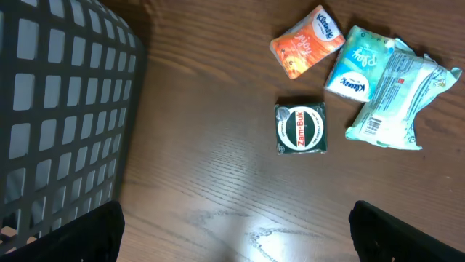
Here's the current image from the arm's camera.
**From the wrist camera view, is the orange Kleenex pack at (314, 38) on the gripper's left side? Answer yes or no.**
no

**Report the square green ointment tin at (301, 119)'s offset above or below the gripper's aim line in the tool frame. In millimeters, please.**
down: 44 mm

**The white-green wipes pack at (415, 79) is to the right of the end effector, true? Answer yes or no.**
yes

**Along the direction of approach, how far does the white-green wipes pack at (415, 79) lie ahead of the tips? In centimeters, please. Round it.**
18 cm

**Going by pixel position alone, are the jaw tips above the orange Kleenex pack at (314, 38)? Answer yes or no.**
no

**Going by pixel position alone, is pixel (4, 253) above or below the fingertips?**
below

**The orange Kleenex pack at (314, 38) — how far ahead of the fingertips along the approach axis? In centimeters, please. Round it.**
22 cm

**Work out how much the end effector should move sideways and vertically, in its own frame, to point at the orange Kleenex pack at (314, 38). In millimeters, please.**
right: 91 mm, then up: 49 mm

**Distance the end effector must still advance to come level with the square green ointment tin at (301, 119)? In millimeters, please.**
199 mm

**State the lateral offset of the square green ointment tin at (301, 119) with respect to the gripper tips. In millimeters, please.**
right: 83 mm

